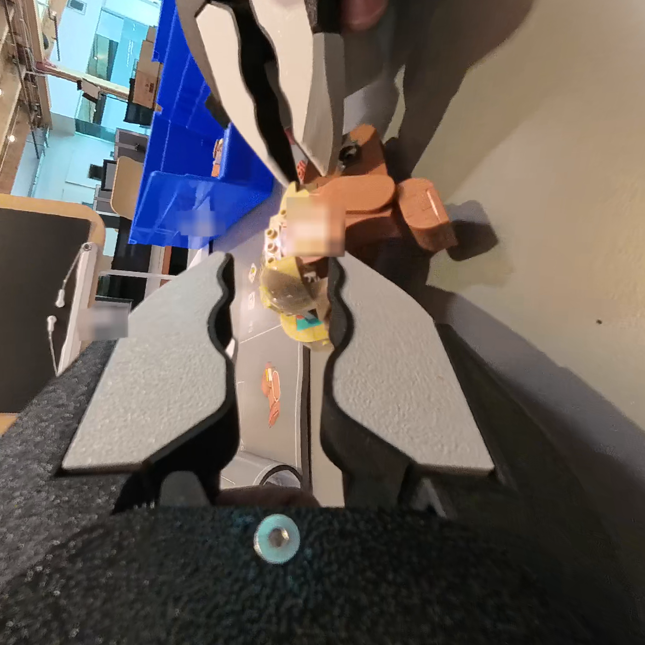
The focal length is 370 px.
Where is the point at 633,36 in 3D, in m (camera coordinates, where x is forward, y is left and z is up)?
(0.103, -0.084, 0.079)

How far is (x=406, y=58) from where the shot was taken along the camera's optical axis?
18.2 cm

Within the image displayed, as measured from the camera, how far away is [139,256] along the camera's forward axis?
92.47 inches

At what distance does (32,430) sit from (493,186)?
0.151m

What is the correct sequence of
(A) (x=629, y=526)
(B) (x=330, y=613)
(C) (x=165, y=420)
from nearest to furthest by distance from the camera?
(B) (x=330, y=613), (C) (x=165, y=420), (A) (x=629, y=526)

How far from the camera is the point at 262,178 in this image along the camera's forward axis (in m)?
0.315

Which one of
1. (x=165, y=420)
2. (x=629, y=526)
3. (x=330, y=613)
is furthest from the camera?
(x=629, y=526)

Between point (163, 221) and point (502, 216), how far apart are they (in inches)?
14.34

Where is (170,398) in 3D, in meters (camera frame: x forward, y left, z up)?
(0.072, 0.030, -0.015)

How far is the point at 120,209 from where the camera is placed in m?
1.741

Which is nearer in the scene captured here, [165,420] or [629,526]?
[165,420]

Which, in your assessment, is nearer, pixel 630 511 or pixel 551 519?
pixel 551 519

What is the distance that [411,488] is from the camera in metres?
0.068

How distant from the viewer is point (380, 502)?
0.199 ft

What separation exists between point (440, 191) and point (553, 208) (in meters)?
0.048

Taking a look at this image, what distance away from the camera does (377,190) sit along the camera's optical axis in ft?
0.453

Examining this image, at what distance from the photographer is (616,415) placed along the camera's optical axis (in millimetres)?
103

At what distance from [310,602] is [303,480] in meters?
0.179

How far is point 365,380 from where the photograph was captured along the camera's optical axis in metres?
0.080

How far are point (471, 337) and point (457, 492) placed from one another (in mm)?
84

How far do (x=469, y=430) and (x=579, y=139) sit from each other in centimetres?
9.8

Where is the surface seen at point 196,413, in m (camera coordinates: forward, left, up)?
(0.070, 0.024, -0.017)
